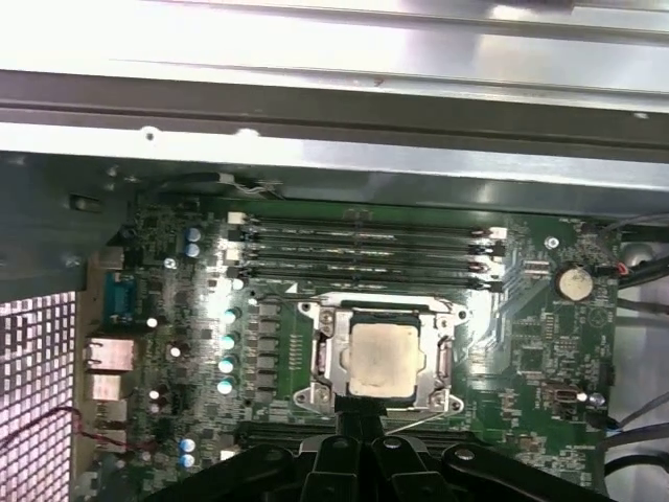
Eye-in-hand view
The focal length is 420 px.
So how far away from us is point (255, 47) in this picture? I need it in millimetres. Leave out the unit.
264
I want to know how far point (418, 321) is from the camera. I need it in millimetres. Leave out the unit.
246
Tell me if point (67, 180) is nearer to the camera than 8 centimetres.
no
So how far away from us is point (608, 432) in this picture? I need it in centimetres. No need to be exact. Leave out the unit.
26
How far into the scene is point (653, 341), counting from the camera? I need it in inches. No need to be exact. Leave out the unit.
11
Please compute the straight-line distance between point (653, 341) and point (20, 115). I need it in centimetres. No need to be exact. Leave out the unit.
35
